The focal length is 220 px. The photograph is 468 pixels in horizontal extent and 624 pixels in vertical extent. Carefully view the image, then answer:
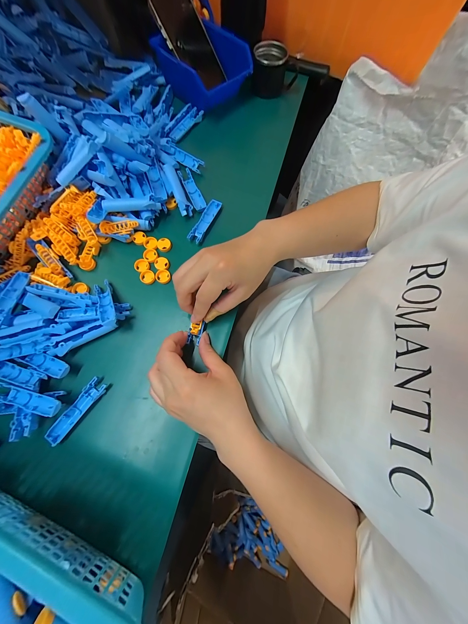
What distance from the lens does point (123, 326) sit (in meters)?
0.294

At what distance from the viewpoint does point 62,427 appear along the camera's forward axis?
25.0 centimetres

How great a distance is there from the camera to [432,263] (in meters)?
0.195

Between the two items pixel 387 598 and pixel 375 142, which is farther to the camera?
pixel 375 142

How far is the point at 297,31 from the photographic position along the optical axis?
55.8 centimetres

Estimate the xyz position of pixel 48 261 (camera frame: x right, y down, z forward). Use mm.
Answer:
(-247, -67, 293)

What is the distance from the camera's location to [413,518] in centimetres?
15.9

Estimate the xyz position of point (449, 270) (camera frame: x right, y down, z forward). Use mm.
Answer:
(176, -34, 181)

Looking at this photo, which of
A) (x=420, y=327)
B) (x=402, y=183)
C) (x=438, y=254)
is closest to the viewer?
(x=420, y=327)

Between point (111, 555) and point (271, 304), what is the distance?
358 millimetres

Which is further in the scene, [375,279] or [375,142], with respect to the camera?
[375,142]

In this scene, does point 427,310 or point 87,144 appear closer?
point 427,310

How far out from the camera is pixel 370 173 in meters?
0.450

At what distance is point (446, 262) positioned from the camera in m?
0.185

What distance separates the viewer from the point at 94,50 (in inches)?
15.08

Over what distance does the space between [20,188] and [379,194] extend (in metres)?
0.469

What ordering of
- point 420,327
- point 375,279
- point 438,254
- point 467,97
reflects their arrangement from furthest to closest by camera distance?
point 467,97 → point 375,279 → point 438,254 → point 420,327

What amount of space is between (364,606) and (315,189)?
2.194 feet

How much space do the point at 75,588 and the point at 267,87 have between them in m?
0.692

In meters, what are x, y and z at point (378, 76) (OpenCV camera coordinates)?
(0.256, -0.416, 0.390)

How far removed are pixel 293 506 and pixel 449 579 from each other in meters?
0.126

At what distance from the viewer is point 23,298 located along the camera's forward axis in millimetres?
281

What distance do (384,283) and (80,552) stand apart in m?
0.378
